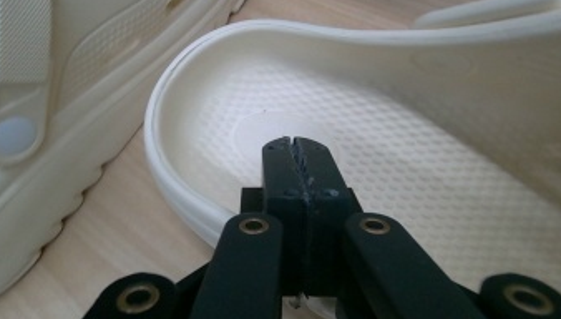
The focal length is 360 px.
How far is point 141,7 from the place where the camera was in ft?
0.49

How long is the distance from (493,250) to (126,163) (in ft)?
0.52

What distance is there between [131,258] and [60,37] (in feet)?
0.31

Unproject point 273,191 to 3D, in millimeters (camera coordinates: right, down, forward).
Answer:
(-2, 7, 84)

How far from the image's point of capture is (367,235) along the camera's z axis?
7.2cm

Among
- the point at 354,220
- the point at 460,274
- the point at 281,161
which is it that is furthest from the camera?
the point at 460,274

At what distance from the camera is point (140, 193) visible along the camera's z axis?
6.64 inches

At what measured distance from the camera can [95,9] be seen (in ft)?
0.43

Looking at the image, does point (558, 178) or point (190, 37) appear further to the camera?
point (190, 37)

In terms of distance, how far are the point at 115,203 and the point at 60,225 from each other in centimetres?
2.7

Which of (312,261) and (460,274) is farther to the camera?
(460,274)

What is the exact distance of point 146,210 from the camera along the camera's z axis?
0.17m

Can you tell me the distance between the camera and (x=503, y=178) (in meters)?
0.13

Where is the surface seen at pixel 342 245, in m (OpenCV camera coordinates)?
(0.013, 0.018, 0.076)

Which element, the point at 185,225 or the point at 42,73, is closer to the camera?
the point at 42,73

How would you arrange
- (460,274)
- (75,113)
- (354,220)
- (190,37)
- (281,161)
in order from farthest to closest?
1. (190,37)
2. (75,113)
3. (460,274)
4. (281,161)
5. (354,220)

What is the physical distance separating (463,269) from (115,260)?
13.9 cm

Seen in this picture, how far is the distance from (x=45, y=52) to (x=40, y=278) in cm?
10.6

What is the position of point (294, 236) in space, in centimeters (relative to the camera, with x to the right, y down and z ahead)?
(0.3, 1.7, 8.2)

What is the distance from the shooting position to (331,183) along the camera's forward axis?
0.282 feet

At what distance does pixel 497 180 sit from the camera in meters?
0.13

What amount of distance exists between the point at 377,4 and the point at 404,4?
13 mm

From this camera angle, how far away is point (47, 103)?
0.13 meters
